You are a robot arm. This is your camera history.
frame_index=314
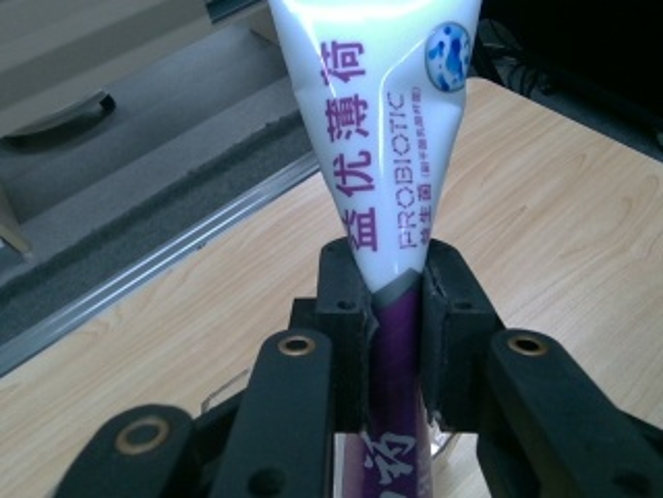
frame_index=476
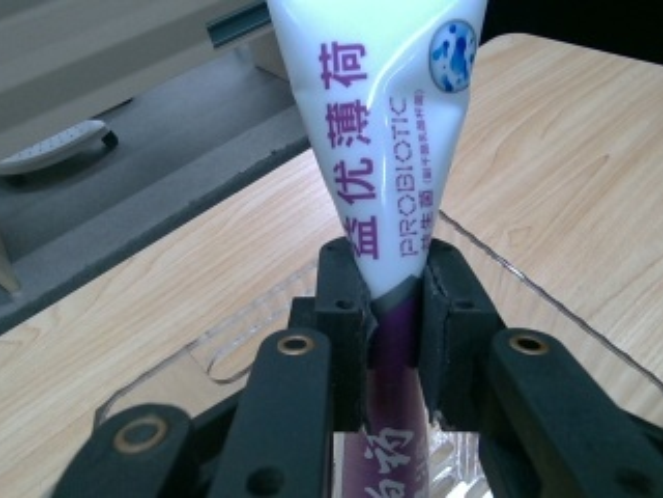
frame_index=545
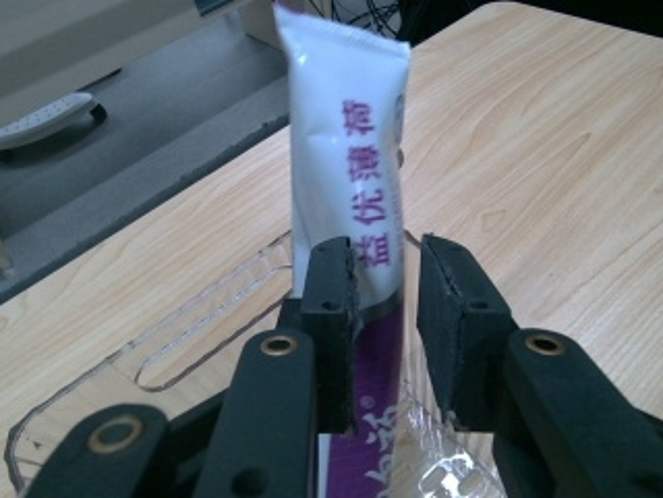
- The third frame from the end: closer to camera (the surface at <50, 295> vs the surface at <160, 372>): the surface at <160, 372>
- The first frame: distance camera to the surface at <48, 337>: 1170 mm
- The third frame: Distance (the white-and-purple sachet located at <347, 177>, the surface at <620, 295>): 198 mm
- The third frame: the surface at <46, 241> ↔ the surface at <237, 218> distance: 1242 mm
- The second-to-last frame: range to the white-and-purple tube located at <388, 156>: 79 mm
